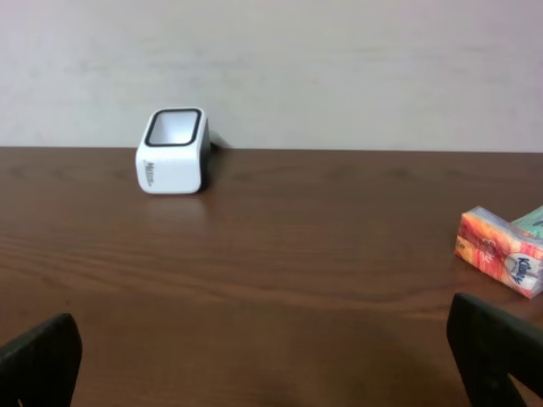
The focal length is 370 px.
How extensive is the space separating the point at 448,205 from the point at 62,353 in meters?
0.461

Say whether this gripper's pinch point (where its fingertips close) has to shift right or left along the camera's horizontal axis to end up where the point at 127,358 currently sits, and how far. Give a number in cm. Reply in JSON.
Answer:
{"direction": "left", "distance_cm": 10.7}

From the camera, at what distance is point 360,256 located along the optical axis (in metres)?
0.380

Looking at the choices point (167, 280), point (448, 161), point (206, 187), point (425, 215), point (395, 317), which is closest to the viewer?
point (395, 317)

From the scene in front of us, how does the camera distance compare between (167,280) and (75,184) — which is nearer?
(167,280)

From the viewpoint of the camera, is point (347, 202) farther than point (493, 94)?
No

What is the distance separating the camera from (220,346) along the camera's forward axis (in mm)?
288

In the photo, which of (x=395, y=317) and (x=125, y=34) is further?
(x=125, y=34)

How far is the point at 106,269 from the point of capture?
0.370 meters

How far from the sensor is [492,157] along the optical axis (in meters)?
0.573

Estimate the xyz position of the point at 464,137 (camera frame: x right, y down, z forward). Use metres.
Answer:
(0.298, -0.103, 0.581)

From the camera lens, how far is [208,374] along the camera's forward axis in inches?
10.52

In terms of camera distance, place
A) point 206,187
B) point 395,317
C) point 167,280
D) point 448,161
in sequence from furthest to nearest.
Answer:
point 448,161 → point 206,187 → point 167,280 → point 395,317

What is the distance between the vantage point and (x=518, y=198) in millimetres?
468

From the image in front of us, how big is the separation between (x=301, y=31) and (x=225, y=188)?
9.84 inches

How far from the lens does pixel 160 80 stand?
578 mm

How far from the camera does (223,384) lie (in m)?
0.260

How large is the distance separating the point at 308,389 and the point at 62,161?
1.835 ft

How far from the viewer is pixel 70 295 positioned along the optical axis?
33.9cm

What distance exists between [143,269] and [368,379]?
23.3cm

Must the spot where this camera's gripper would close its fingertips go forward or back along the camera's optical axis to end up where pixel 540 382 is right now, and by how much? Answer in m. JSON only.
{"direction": "back", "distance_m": 0.028}

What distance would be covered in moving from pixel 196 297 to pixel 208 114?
0.356 meters

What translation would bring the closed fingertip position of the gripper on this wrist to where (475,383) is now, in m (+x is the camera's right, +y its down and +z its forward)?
(0.052, 0.007, -0.008)

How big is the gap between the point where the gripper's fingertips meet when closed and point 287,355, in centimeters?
20.4

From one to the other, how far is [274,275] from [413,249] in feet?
0.487

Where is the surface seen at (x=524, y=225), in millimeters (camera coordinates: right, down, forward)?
(243, 21, 365)

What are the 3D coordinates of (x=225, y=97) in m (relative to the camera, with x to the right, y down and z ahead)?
(-0.074, -0.169, 0.583)
